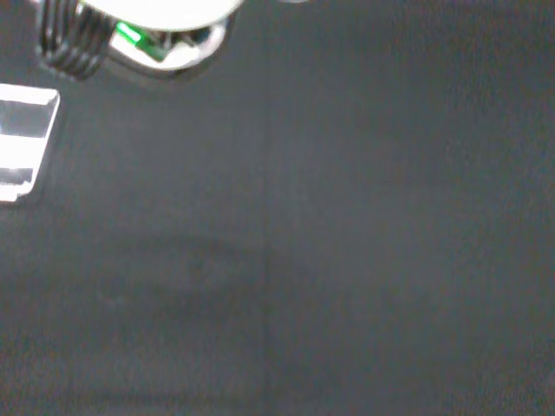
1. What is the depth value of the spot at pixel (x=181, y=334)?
About 349 mm.
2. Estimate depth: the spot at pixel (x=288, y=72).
The spot at pixel (x=288, y=72) sits about 495 mm away.
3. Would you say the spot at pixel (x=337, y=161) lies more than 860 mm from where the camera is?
nope
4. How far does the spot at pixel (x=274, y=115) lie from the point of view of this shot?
It's 463 mm away.
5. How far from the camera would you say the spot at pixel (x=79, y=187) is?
About 400 mm from the camera.
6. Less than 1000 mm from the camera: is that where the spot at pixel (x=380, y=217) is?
yep
